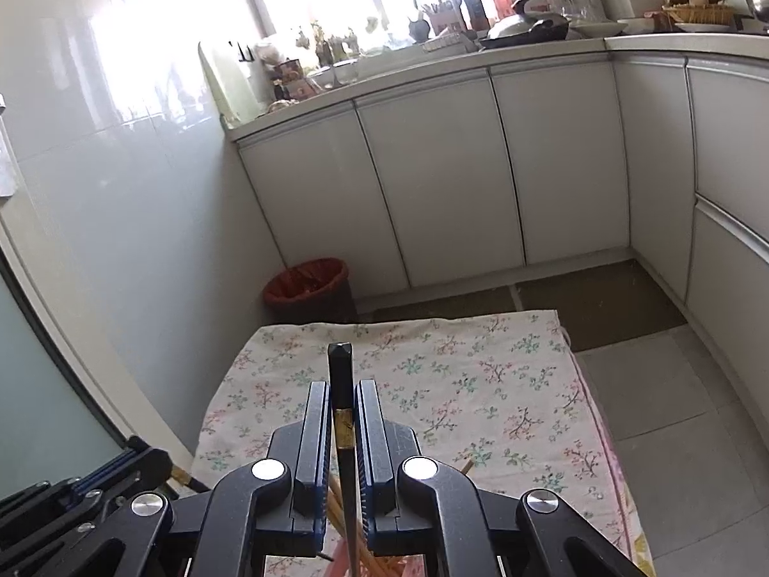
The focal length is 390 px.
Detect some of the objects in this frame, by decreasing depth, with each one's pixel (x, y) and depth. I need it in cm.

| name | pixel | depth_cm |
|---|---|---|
| red trash can | [311, 291] | 124.1 |
| brown floor mat | [498, 299] | 121.5 |
| brown floor mat | [599, 306] | 101.0 |
| white plate | [588, 29] | 81.9 |

